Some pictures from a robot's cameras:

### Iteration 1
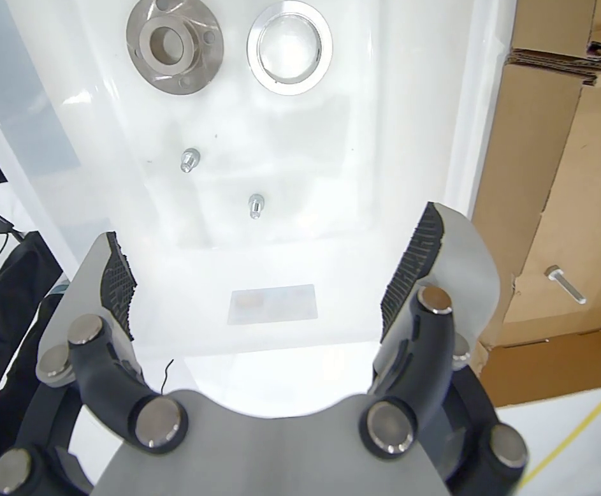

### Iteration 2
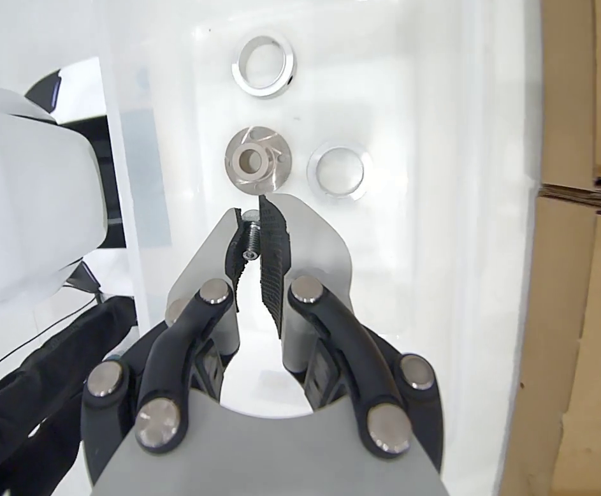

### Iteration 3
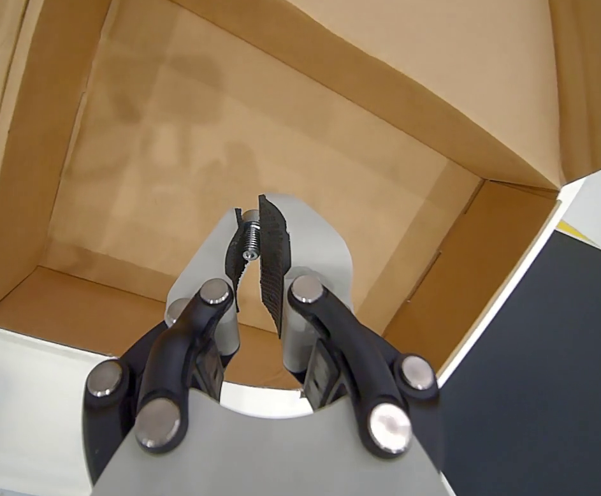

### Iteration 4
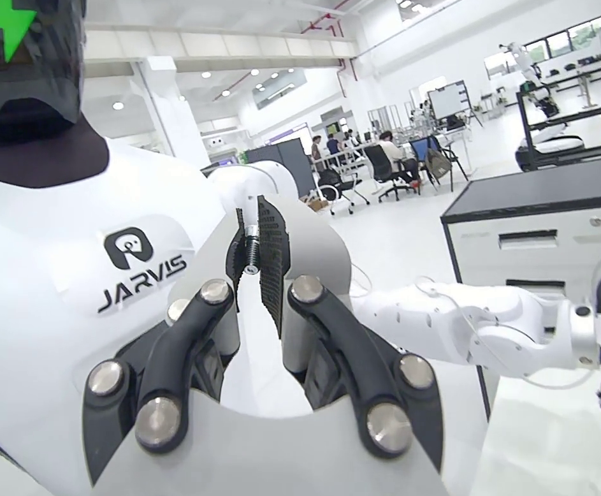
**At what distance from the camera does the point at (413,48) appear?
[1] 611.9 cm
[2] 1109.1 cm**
[1]

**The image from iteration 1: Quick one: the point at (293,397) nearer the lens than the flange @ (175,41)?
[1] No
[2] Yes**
[1]

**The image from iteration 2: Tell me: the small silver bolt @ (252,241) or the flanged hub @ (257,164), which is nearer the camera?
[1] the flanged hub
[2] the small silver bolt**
[2]

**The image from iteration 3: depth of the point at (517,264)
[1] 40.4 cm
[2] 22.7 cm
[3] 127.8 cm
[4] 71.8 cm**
[2]

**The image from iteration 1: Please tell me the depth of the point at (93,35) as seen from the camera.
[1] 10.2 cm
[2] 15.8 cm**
[2]

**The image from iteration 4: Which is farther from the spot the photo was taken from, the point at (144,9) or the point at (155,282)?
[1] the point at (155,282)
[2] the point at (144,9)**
[2]

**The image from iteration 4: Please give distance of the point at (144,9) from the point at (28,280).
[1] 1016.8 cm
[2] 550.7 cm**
[2]

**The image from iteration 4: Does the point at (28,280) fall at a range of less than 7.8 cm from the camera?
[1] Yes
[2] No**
[2]

